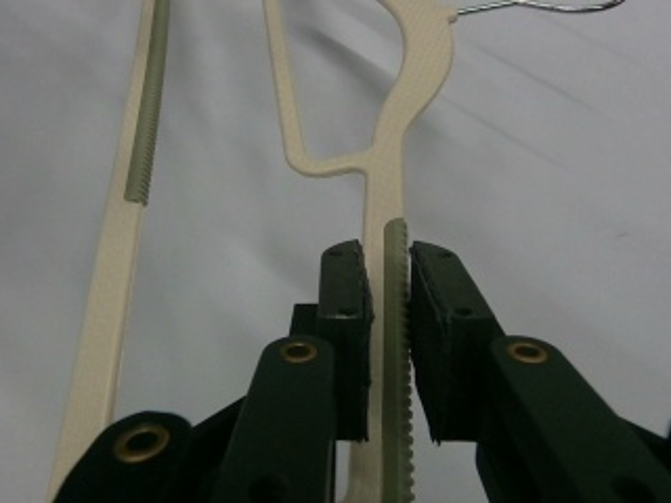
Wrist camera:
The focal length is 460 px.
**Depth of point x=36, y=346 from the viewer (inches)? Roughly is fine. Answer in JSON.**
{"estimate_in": 7}

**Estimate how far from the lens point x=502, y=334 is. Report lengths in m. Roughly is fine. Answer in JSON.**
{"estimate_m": 0.07}

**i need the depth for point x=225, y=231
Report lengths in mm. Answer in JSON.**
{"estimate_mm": 191}

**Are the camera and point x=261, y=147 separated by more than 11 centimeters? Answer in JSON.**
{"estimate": true}

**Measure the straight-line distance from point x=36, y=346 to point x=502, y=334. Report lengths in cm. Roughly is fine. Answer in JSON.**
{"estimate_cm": 17}

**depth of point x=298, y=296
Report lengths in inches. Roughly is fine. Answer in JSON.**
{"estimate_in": 7}

